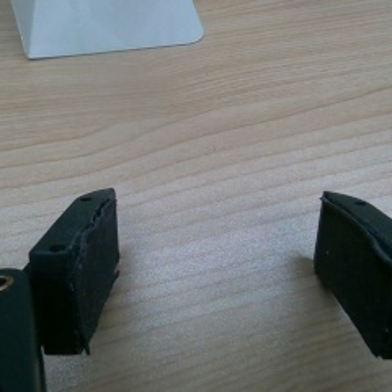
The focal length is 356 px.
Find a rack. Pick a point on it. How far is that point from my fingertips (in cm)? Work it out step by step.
Where the fingertips would meet: pixel (213, 220), depth ≈ 11.4 cm
Rack: pixel (107, 25), depth ≈ 17.5 cm
Ahead = object depth - fingertip depth = 17.5 - 11.4 = 6.1 cm
Right of the fingertips ≈ -4.7 cm
Down from the fingertips ≈ -9.3 cm
Straight-line distance = √(ahead² + right² + down²) = √(6.1² + (-4.7)² + (-9.3)²) = 12.1 cm
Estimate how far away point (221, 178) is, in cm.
12.5
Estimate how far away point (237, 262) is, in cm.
10.7
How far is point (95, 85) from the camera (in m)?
0.15
